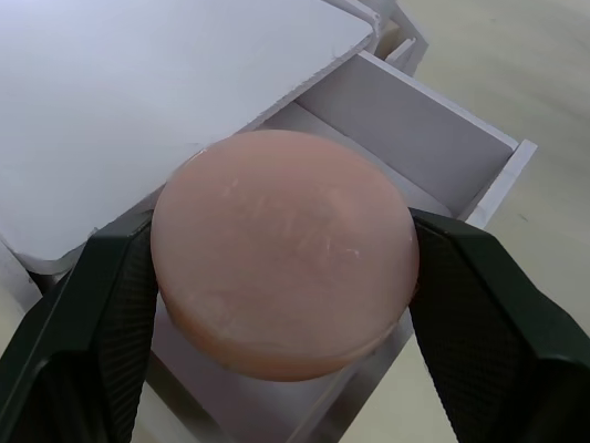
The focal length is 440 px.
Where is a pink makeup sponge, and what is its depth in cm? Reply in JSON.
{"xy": [283, 245], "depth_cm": 8.5}
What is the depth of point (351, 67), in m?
0.171
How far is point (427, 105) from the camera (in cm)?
15.7
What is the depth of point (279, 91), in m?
0.136
